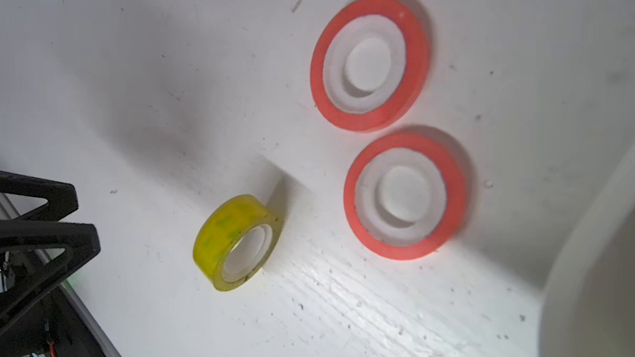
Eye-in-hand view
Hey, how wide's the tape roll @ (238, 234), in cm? 4.3 cm.
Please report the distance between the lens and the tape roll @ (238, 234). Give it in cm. 17.0 cm.
